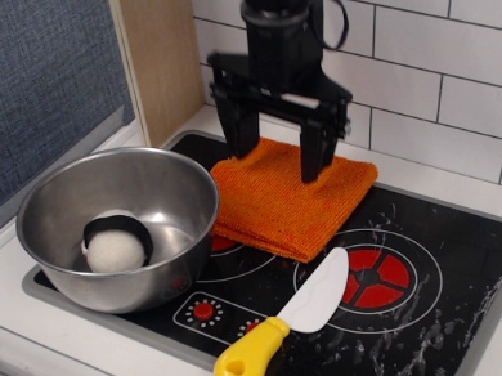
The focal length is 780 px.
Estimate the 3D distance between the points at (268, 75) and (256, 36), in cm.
2.5
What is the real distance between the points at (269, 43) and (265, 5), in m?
0.02
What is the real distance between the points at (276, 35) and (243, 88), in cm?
6.4
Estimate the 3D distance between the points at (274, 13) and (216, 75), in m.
0.08
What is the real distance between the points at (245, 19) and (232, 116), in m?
0.07
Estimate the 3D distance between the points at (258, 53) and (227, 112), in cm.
5.4
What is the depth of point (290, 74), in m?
0.48
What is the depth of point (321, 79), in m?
0.49
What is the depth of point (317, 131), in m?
0.49
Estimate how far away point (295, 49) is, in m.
0.47
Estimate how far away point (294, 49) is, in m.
0.47
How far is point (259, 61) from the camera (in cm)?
47.8
